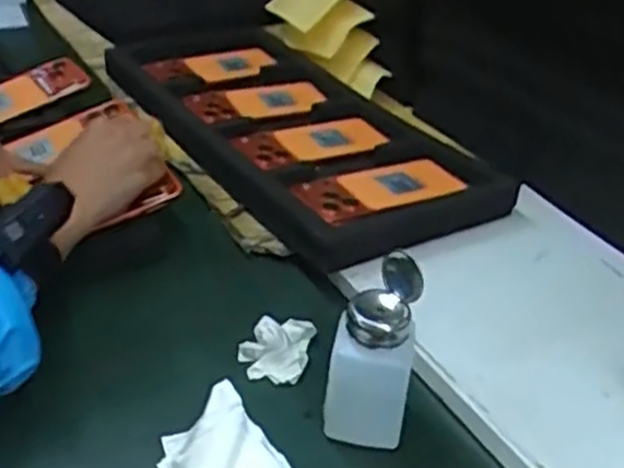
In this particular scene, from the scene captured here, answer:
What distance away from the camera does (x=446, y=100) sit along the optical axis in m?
0.96

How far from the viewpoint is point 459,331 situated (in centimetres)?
61.0

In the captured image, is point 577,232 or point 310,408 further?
point 577,232

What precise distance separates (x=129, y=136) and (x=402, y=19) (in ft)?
1.44

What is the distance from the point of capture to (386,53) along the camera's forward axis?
986 mm

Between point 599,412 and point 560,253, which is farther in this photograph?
point 560,253

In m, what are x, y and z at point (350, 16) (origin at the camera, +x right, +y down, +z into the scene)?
(0.046, -0.263, 0.965)

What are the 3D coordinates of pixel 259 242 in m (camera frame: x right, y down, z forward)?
(-0.047, 0.007, 0.716)

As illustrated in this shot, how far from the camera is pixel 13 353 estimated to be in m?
0.51

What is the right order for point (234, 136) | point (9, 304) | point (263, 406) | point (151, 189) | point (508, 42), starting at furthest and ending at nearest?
point (508, 42) → point (234, 136) → point (151, 189) → point (263, 406) → point (9, 304)

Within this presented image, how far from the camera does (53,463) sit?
1.645 feet

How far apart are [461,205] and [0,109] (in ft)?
1.54

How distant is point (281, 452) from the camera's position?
533 mm

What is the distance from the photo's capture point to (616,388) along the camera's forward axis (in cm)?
57.9

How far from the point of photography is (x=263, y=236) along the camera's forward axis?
0.72 m

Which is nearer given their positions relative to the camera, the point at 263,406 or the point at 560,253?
the point at 263,406

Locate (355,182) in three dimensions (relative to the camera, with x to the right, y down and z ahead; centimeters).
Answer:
(4.2, -5.0, 76.9)

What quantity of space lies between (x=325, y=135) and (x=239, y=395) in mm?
378

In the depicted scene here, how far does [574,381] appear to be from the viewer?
0.58 m

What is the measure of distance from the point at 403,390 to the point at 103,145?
0.31 m

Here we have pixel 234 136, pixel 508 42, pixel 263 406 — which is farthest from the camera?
pixel 508 42

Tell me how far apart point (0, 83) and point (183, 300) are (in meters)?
0.41

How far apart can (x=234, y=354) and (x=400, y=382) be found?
0.483 ft
